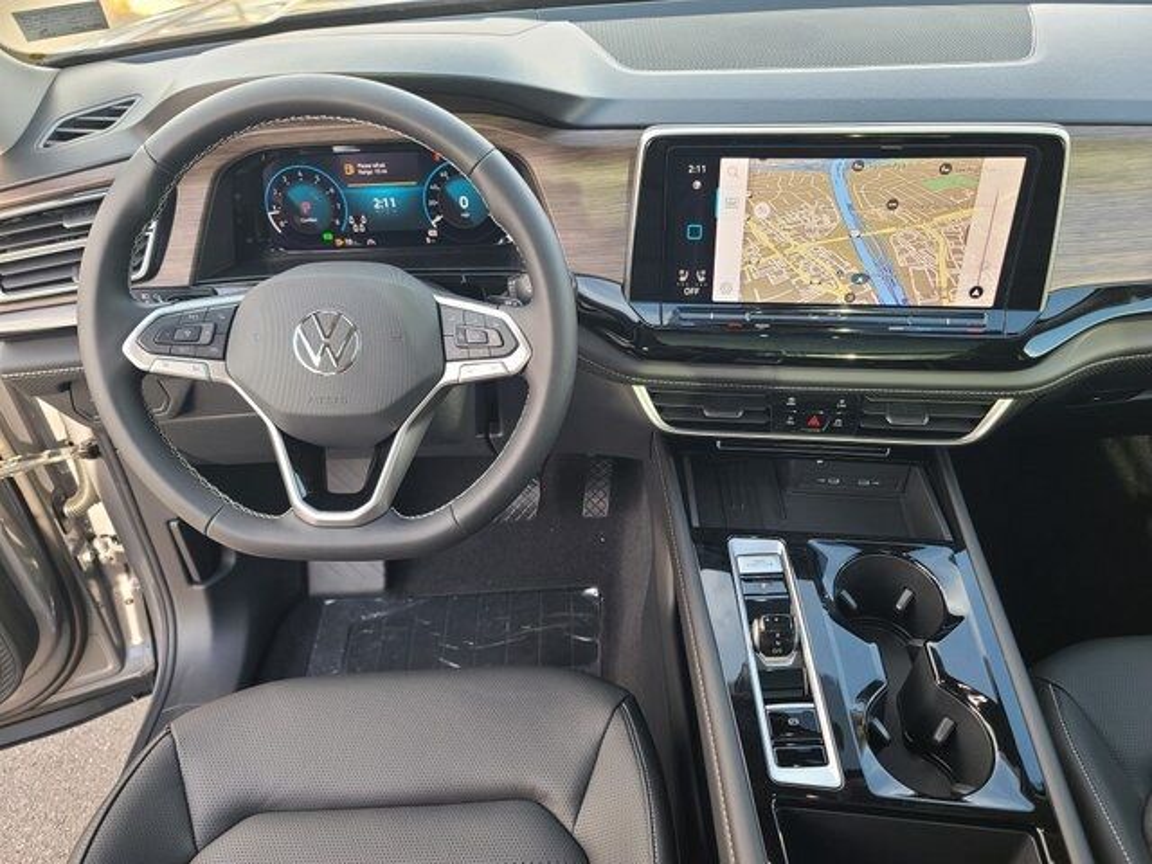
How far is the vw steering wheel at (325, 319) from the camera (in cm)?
63.8
